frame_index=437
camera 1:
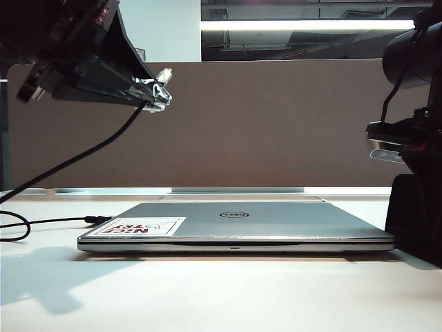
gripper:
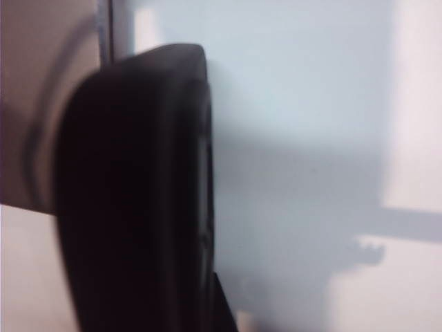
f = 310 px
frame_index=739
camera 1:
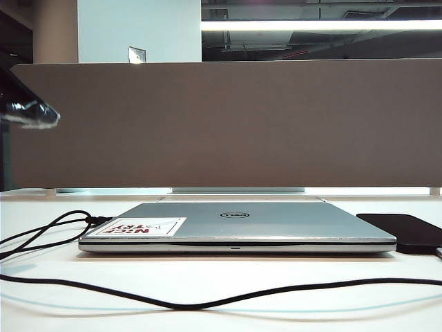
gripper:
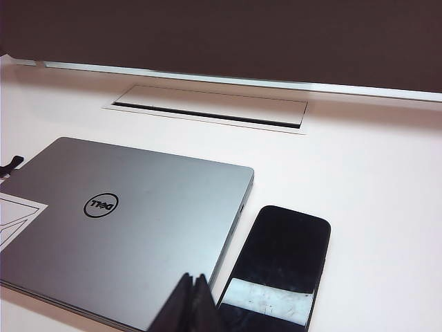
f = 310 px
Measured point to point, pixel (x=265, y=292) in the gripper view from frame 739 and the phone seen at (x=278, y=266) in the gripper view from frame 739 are 0.030 m apart.
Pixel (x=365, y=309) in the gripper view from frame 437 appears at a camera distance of 0.129 m.
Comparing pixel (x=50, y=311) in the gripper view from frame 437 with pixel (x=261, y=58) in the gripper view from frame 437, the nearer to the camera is pixel (x=261, y=58) in the gripper view from frame 437.
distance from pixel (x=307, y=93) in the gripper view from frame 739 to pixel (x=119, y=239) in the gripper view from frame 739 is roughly 0.447 m
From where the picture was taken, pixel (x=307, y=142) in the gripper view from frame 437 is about 0.105 m away.
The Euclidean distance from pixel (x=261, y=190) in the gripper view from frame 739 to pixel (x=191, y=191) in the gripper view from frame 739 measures 0.092 m.
